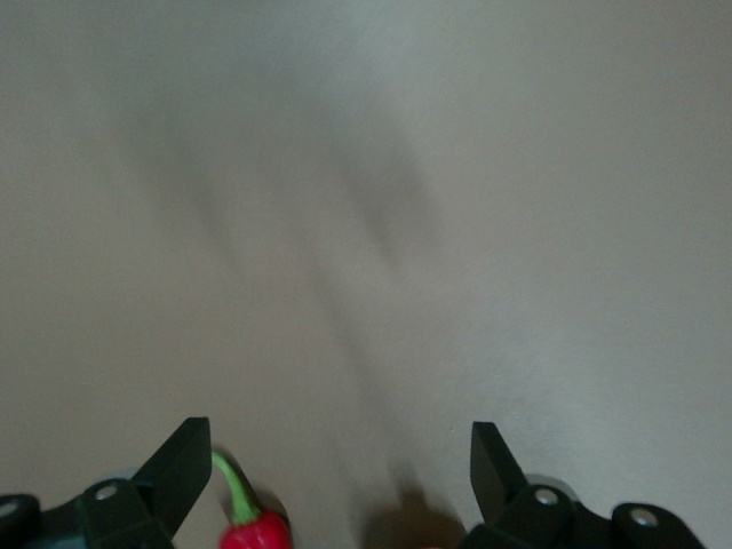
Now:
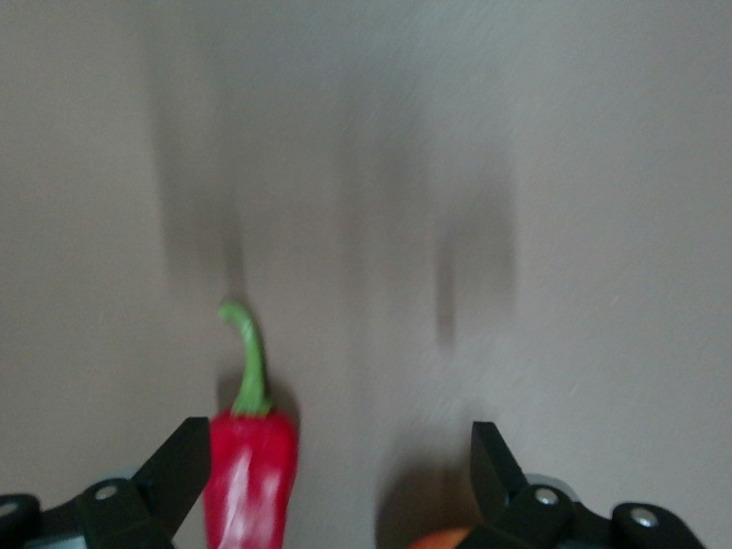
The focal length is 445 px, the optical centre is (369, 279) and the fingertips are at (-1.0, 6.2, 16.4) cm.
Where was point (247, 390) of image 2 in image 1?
[238, 507]
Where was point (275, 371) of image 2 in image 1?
[256, 486]
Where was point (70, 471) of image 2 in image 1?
out of view
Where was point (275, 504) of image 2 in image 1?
out of view
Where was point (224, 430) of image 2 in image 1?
[231, 539]
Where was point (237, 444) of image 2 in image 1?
[240, 546]
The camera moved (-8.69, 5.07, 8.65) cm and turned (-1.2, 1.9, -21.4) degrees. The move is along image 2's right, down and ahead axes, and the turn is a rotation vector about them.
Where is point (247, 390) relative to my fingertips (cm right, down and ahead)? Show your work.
In image 1: (238, 507)
Lens distortion: small
With the camera's turn undone = (238, 507) rotated by (1.2, -1.9, 21.4) degrees = (150, 432)
Disparity in x = 150 - 247 = -97 px
Pixels from centre = 150 - 369 = -219 px
Depth = (focal length * move right - pixels from centre * move ahead) / disparity = (445 * (-8.69) - (-219) * 8.65) / (-97) = (-3867.05 - (-1894.35)) / (-97) = -1972.7 / (-97) = 20.3 cm
Right of the camera = (x - centre x) * depth / focal length = (247 - 369) * 20.3 / 445 = -5.6 cm
Down from the camera = (y - centre y) * depth / focal length = (390 - 279) * 20.3 / 445 = 5.1 cm
Offset = (right, down, depth) - fingertips = (-5.6, 5.1, 20.3) - (-1.0, 6.2, 16.4) = (-4.6, -1.1, 3.9) cm
Would the fingertips close on that exact spot? no
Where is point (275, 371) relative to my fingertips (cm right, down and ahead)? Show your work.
In image 1: (256, 486)
Lens distortion: small
With the camera's turn undone = (256, 486) rotated by (1.2, -1.9, 21.4) degrees = (175, 419)
Disparity in x = 175 - 275 = -100 px
Pixels from centre = 175 - 369 = -194 px
Depth = (focal length * move right - pixels from centre * move ahead) / disparity = (445 * (-8.69) - (-194) * 8.65) / (-100) = (-3867.05 - (-1678.1)) / (-100) = -2188.95 / (-100) = 21.9 cm
Right of the camera = (x - centre x) * depth / focal length = (275 - 369) * 21.9 / 445 = -4.6 cm
Down from the camera = (y - centre y) * depth / focal length = (371 - 279) * 21.9 / 445 = 4.5 cm
Offset = (right, down, depth) - fingertips = (-4.6, 4.5, 21.9) - (-1.0, 6.2, 16.4) = (-3.6, -1.7, 5.5) cm
Would the fingertips close on that exact spot? no
